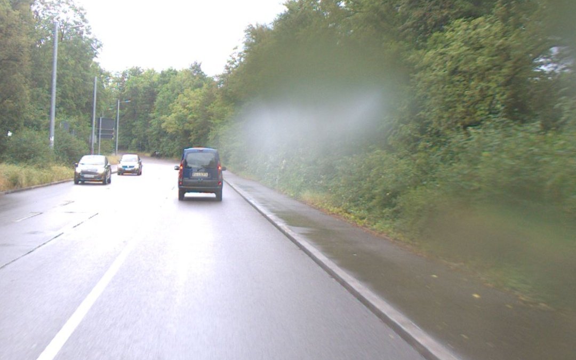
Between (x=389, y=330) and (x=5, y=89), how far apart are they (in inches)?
1156

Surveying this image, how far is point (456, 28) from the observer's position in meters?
18.1

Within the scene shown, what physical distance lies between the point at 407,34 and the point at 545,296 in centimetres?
1173

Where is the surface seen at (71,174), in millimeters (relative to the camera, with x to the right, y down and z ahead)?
(-12528, -293, 49146)

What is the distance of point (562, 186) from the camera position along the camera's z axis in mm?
11339

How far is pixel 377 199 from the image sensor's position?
19.4 metres

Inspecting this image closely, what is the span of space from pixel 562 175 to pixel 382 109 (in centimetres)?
990

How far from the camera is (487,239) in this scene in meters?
11.8

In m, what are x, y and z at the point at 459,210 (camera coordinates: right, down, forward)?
(2.68, 0.46, 13.73)

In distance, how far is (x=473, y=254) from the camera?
13427mm

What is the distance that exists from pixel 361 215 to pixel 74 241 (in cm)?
855

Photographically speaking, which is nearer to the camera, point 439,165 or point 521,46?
point 521,46

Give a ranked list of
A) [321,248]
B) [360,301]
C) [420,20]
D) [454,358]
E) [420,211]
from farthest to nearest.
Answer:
[420,20], [420,211], [321,248], [360,301], [454,358]

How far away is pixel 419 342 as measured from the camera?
7482mm

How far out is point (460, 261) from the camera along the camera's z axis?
13.0 m

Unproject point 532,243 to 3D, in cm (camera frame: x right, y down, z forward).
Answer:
(323, 80, 1170)

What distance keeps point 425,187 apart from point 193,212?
28.9 ft

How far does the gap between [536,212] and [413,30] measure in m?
8.75

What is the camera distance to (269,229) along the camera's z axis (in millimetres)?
19201

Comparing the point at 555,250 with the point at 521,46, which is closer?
the point at 555,250

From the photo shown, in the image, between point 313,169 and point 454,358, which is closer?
point 454,358

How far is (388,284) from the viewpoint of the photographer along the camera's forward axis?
10.3 meters

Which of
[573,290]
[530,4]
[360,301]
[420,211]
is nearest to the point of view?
[573,290]
